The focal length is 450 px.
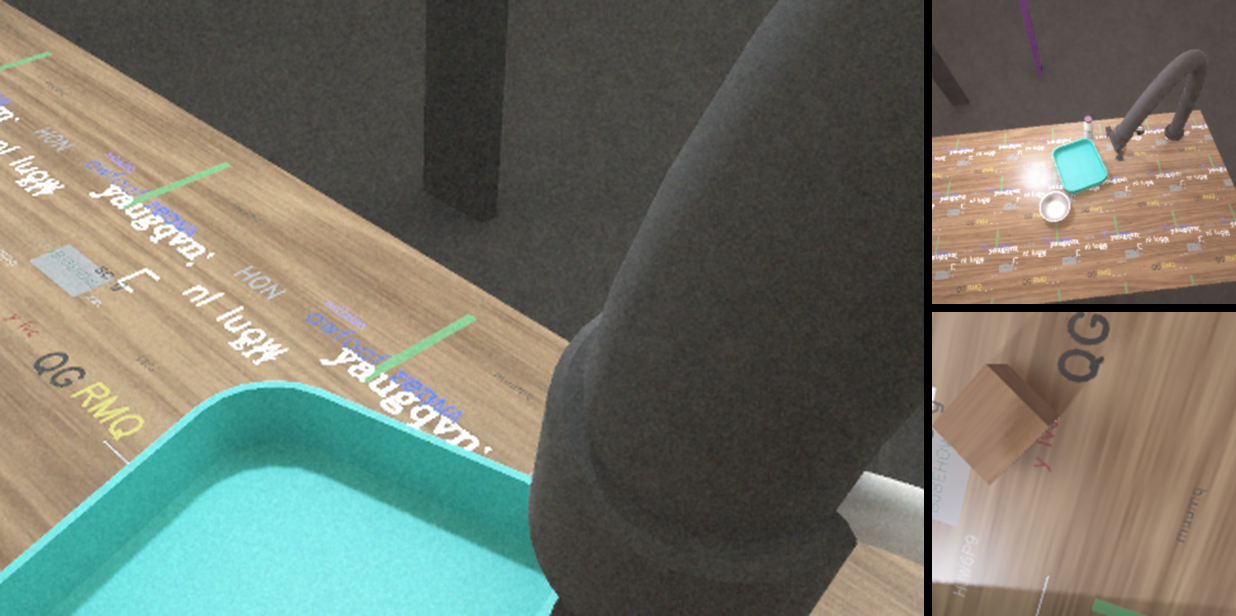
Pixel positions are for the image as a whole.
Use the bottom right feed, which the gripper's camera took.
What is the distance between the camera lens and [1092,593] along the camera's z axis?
0.752 feet

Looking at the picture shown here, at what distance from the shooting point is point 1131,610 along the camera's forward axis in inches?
9.03

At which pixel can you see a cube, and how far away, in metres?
(995, 420), 0.178 metres

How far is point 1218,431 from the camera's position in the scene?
20.8 centimetres

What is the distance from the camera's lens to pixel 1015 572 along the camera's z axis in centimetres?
23.0

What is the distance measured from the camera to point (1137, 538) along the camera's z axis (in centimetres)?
22.1
